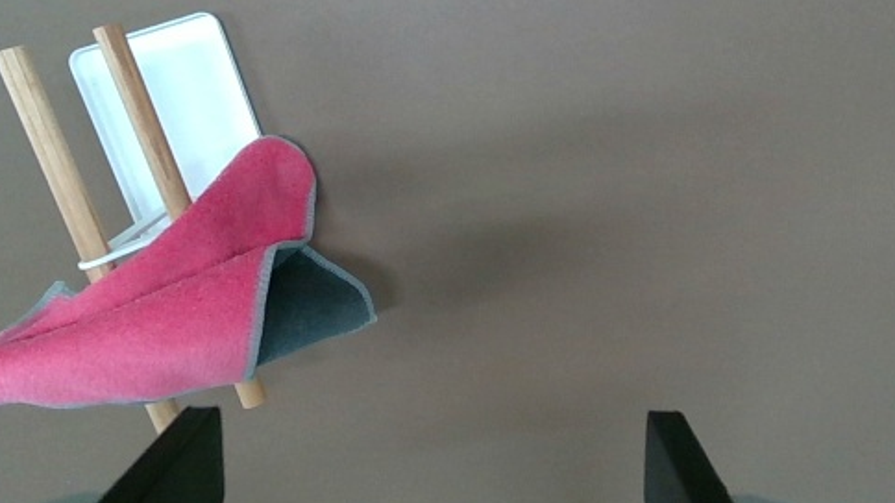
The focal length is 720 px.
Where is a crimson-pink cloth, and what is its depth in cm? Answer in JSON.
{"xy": [167, 328], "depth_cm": 37.3}
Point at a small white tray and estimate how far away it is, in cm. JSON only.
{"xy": [183, 56], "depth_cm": 49.0}
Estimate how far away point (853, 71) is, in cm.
51.5
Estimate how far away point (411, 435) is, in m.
0.56
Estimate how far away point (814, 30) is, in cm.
50.7
